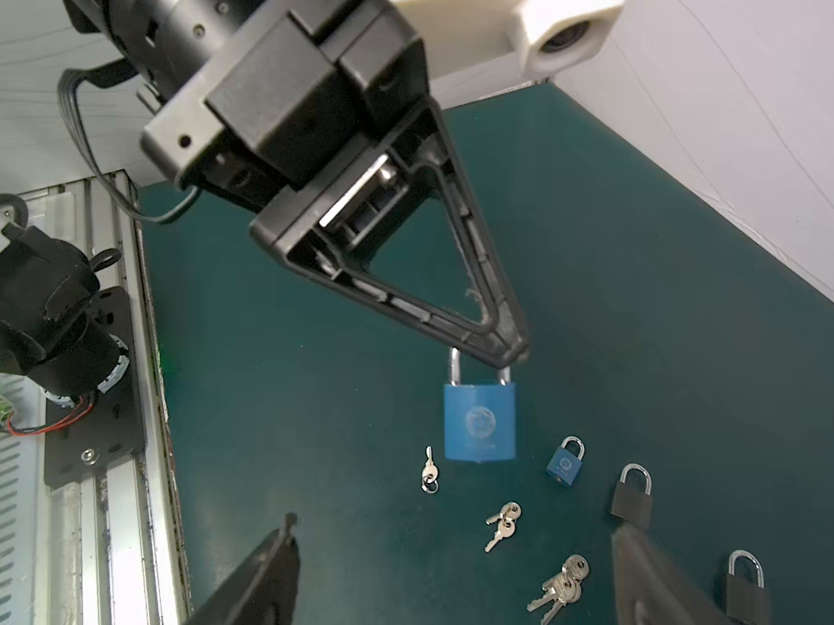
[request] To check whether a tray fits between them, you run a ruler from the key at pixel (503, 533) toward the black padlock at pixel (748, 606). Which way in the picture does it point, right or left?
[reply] right
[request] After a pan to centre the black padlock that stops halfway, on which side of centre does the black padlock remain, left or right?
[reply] right
